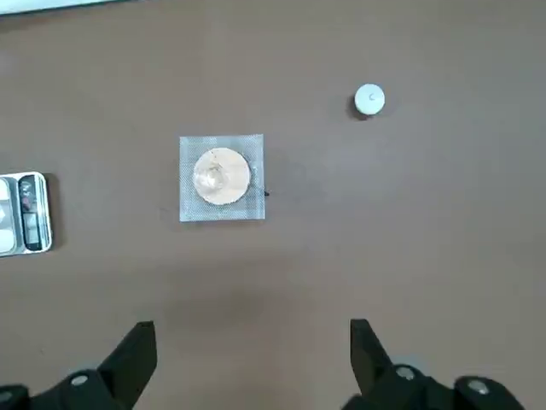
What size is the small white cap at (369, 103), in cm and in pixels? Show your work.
Physical size ≈ 5.4 cm
Opposite edges: (369, 84), (369, 114)
Size in the image = 114 - 84 = 30 px
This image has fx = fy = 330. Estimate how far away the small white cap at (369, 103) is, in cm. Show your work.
Distance = focal length · physical size / size in the image = 330 · 5.4 / 30 = 59.4 cm
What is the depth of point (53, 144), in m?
0.63
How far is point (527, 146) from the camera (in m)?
0.60
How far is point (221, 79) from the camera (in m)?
0.62
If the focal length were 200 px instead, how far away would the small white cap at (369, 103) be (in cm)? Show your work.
Distance = focal length · physical size / size in the image = 200 · 5.4 / 30 = 36.0 cm
